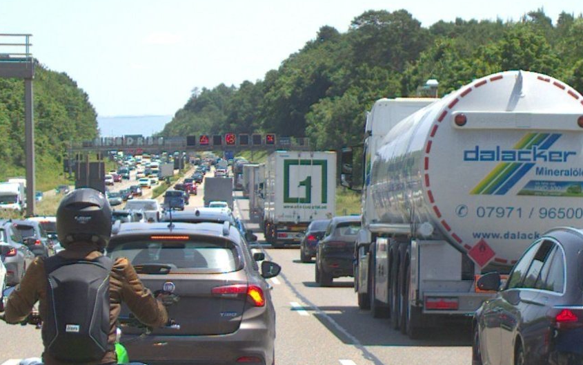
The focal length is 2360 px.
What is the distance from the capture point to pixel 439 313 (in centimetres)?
2964

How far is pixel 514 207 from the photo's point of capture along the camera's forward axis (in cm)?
2887

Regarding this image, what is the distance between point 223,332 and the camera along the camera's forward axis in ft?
62.1

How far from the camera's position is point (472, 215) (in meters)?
29.0

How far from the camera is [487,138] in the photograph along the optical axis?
2892 centimetres

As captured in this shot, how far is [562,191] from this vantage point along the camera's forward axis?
94.5ft

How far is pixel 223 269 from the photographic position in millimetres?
19010

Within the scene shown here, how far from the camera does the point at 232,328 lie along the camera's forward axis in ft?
61.9
